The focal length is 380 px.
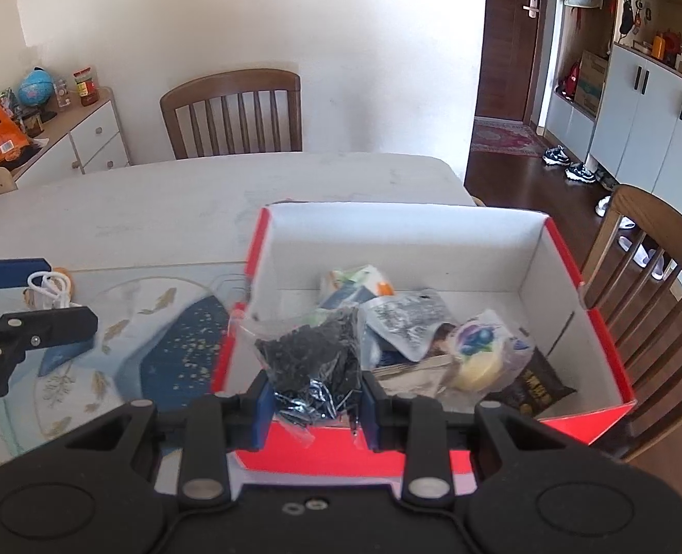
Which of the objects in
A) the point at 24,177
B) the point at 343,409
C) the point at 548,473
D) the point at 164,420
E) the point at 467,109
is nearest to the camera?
the point at 548,473

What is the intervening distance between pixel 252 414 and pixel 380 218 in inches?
10.84

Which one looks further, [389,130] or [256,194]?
[389,130]

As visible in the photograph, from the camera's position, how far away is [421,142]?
1302 mm

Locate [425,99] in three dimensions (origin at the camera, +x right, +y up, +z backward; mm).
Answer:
(294, 603, -1188)

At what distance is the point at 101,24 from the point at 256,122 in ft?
2.248

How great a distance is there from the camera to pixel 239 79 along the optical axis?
1.056 meters

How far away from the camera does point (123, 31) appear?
3.064ft

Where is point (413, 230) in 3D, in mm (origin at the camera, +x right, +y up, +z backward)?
(69, 44, -358)

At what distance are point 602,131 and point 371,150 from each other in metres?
1.692

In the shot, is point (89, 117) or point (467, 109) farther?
point (467, 109)

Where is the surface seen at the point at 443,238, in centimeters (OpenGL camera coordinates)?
(9.9, 3.7, -36.3)

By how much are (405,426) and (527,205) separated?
2.144m

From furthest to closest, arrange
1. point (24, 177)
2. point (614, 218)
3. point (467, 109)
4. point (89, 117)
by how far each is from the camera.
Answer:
point (467, 109) > point (89, 117) > point (24, 177) > point (614, 218)

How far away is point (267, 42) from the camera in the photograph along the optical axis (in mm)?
1040

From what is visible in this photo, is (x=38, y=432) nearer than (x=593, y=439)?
No

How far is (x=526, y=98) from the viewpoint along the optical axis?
2633 mm

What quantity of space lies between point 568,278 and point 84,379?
477 millimetres

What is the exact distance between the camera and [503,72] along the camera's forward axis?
8.195ft

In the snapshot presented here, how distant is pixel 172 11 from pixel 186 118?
0.380 metres

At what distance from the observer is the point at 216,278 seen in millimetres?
433

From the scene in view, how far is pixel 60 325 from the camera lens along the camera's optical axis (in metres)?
0.145

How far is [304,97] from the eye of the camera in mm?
1180
